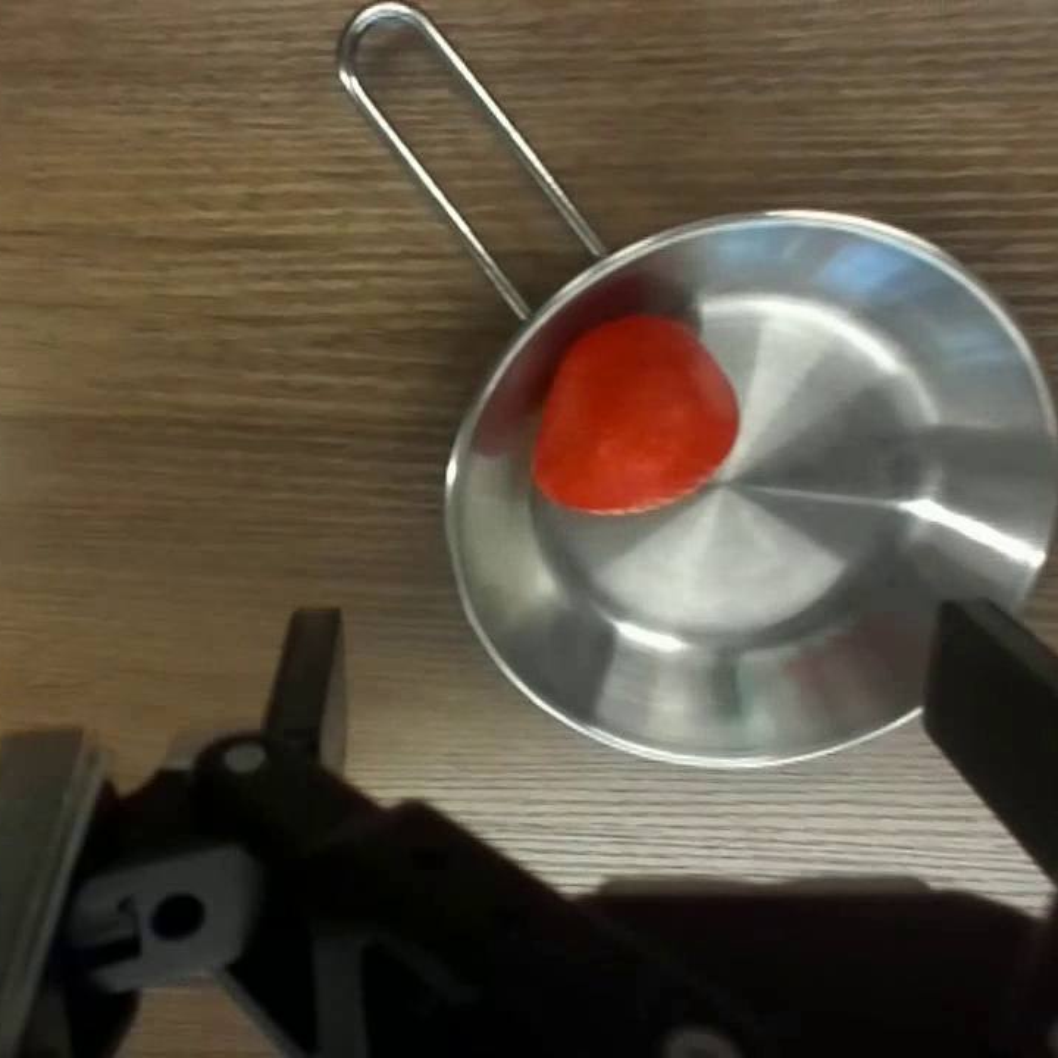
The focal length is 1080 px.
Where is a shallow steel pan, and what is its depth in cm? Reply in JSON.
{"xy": [830, 566], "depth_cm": 26.6}
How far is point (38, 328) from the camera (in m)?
0.263
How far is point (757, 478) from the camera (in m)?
0.261
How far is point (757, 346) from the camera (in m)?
0.249
